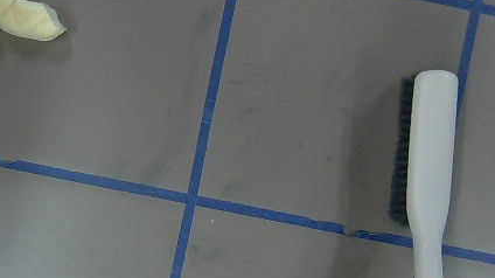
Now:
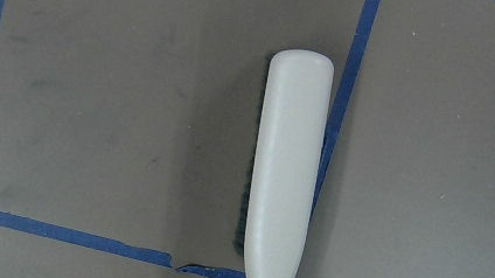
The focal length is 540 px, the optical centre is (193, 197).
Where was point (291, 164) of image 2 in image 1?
[435, 145]
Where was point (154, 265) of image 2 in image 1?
[332, 233]
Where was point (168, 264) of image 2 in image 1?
[342, 232]
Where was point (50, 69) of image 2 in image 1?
[255, 100]
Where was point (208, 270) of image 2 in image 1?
[371, 234]
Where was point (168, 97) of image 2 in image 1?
[335, 113]
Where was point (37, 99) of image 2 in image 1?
[247, 121]
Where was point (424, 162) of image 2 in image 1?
out of view
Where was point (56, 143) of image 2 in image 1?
[261, 150]
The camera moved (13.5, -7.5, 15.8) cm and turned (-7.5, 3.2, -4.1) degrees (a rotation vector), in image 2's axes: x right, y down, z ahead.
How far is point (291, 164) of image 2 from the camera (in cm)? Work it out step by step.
Match in image 1: (435, 145)
Lens distortion: small
Without the rotation = (435, 145) rotated by (7.5, -3.2, 4.1) degrees = (409, 91)
Disparity in x = 409 - 291 = 118 px
Pixels from centre = 409 - 193 = 216 px
Depth = (focal length * move right - pixels from centre * move ahead) / disparity = (540 * 13.5 - 216 * 15.8) / 118 = (7290 - 3412.8) / 118 = 3877.2 / 118 = 32.9 cm
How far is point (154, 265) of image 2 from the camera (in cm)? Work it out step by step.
Match in image 1: (332, 233)
Lens distortion: small
Without the rotation = (332, 233) rotated by (7.5, -3.2, 4.1) degrees = (300, 171)
Disparity in x = 300 - 154 = 146 px
Pixels from centre = 300 - 193 = 107 px
Depth = (focal length * move right - pixels from centre * move ahead) / disparity = (540 * 13.5 - 107 * 15.8) / 146 = (7290 - 1690.6) / 146 = 5599.4 / 146 = 38.4 cm
